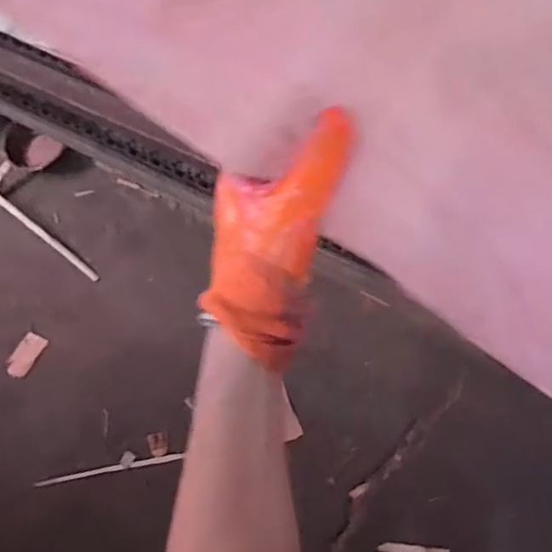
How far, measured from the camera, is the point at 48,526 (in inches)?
69.06

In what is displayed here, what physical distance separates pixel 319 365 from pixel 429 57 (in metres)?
1.177

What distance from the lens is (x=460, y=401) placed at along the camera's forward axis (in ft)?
4.704

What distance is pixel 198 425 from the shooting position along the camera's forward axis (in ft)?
1.202

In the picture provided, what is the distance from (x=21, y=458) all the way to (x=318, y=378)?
89.1 cm

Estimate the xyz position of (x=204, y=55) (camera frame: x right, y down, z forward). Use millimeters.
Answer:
(-37, -127, 351)

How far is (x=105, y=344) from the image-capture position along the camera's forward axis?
191.5 cm

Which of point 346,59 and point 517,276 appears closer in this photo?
point 346,59

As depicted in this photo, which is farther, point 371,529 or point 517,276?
point 371,529

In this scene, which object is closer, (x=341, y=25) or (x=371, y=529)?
(x=341, y=25)

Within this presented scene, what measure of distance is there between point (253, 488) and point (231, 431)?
0.135 ft

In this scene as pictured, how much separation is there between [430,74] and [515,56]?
76 mm

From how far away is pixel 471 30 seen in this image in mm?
384

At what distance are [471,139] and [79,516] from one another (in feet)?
5.759

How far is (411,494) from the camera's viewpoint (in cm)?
141.3

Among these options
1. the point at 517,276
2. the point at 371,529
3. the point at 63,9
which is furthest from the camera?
the point at 371,529

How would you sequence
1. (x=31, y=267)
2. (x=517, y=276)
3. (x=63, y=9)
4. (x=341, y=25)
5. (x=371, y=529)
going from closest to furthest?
(x=63, y=9) → (x=341, y=25) → (x=517, y=276) → (x=371, y=529) → (x=31, y=267)

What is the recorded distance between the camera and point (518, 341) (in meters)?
0.404

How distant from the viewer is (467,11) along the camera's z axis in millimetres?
383

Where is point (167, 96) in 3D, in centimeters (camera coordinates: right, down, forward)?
(-5.6, -10.0, 34.4)

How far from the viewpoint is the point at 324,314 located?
1.499 meters

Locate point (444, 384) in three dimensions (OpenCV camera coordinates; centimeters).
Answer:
(44.4, 28.5, 144.0)

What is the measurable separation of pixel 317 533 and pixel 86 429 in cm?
79.9
